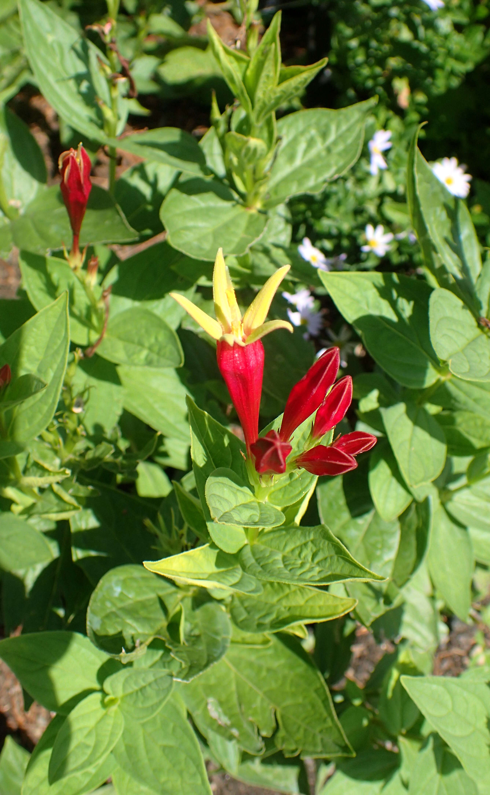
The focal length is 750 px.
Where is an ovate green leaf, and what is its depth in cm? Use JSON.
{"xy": [286, 606], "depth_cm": 20.4}
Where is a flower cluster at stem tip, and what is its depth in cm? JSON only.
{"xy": [301, 397], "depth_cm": 16.5}
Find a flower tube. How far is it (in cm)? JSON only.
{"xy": [239, 341], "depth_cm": 16.1}
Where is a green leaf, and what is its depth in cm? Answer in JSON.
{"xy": [267, 700], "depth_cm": 22.9}
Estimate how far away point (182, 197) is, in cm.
24.5
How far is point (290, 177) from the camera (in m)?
0.260
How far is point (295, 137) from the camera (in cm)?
26.6
